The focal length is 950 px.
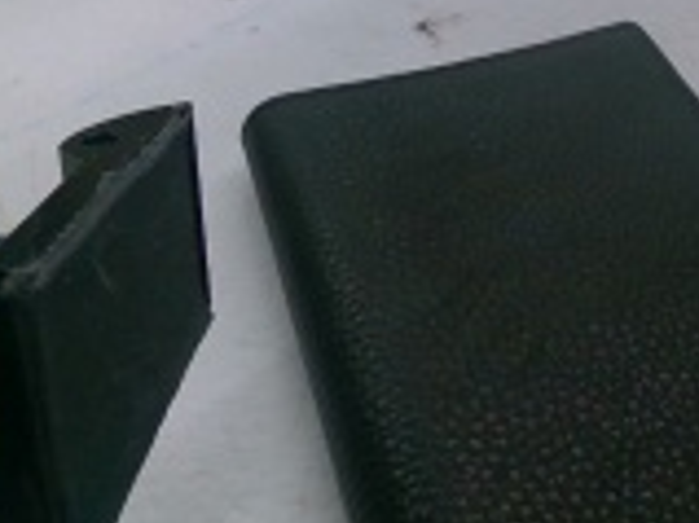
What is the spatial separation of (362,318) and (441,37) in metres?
0.109

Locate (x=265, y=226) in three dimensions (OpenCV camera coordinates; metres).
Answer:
(-0.017, -0.008, 0.200)

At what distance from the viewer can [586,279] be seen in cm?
16.0

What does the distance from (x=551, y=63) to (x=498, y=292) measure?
0.067 metres

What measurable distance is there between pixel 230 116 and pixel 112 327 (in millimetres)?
147

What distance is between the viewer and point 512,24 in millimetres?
244

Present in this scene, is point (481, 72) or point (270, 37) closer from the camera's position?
point (481, 72)

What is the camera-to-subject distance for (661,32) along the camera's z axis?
23.7cm

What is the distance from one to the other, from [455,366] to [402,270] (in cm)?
2.2

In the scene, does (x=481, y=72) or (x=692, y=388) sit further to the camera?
(x=481, y=72)

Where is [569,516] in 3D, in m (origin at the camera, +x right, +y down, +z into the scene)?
(0.030, 0.035, 0.132)

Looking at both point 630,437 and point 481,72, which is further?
point 481,72

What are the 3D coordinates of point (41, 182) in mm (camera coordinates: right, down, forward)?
(-66, -18, 215)

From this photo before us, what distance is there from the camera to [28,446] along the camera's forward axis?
2.99 inches

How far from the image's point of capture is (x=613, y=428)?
0.140m

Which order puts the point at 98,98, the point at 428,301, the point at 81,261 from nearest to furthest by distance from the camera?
the point at 81,261, the point at 428,301, the point at 98,98

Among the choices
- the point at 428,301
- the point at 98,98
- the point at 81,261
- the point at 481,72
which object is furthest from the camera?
the point at 98,98

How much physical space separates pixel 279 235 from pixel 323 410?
3.8 centimetres

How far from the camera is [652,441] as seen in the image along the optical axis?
0.138 meters

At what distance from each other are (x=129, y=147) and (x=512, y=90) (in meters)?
0.119

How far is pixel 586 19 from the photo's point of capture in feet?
0.799

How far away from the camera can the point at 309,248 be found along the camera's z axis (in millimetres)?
172

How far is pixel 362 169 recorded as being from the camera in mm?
184
